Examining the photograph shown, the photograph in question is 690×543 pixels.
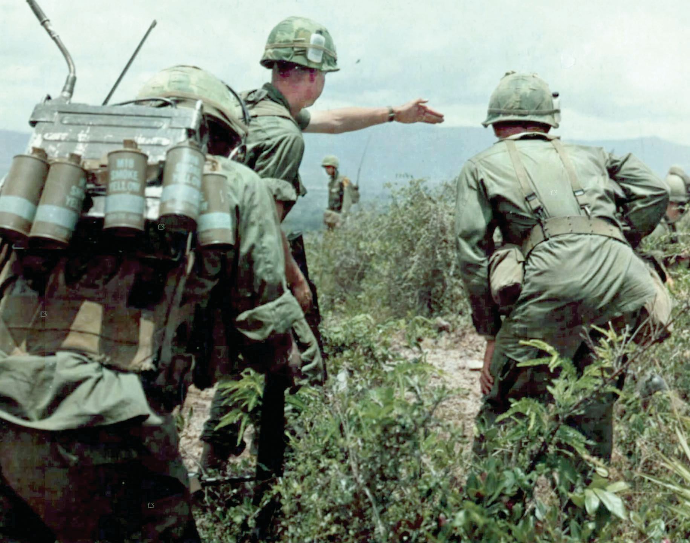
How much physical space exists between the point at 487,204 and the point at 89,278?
2058 millimetres

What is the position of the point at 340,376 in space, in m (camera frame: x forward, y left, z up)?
(3.07, 0.02, -0.42)

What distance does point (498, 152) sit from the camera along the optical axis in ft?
11.8

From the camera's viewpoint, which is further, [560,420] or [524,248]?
[524,248]

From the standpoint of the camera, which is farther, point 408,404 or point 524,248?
point 524,248

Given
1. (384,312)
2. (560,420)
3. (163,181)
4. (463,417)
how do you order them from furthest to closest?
1. (384,312)
2. (463,417)
3. (560,420)
4. (163,181)

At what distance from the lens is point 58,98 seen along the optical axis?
2.40 meters

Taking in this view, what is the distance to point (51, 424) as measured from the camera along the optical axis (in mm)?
2045

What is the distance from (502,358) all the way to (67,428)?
210cm

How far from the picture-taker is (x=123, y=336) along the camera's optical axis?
83.1 inches

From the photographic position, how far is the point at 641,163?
3.82 m

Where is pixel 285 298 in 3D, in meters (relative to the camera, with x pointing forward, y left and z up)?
(2.49, 0.19, -0.09)

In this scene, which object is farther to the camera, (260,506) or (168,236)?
(260,506)

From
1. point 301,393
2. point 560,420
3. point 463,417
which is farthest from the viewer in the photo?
point 463,417

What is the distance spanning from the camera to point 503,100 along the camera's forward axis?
3.76 m

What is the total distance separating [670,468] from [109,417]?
185cm

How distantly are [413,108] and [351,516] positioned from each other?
9.81 ft

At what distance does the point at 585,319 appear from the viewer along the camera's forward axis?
134 inches

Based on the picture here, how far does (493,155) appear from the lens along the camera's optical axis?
3.60 m

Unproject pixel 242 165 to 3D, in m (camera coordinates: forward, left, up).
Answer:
(2.43, 0.32, 0.34)

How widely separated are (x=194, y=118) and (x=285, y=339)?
2.55 feet

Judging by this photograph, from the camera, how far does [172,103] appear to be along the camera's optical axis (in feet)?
7.91

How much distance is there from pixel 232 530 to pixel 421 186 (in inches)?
199
